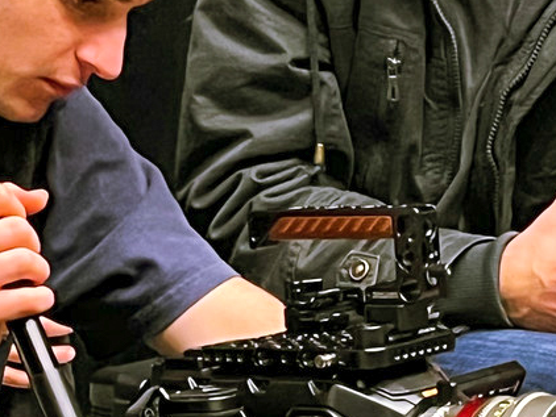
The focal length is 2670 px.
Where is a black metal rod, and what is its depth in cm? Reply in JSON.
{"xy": [53, 391], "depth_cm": 163.9}
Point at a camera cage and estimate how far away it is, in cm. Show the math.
Location: (353, 308)
Endpoints: (211, 363), (438, 253)
Size in pixels = √((438 − 211)² + (363 − 253)²) = 252 px
True size ≈ 16.2 cm
Depth = focal length × true size / size in pixels = 2670 × 16.2 / 252 = 171.6 cm
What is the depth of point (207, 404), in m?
1.653
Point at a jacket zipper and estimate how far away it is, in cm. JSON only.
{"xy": [540, 44], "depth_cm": 207.9}
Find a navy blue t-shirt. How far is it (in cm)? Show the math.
Location: (116, 234)
Endpoints: (69, 98), (150, 334)
Size in pixels = √((150 − 69)² + (334 − 98)²) = 250 px
True size ≈ 18.1 cm
Depth = focal length × true size / size in pixels = 2670 × 18.1 / 250 = 193.3 cm
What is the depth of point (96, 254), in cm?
191.1
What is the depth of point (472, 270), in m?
2.007
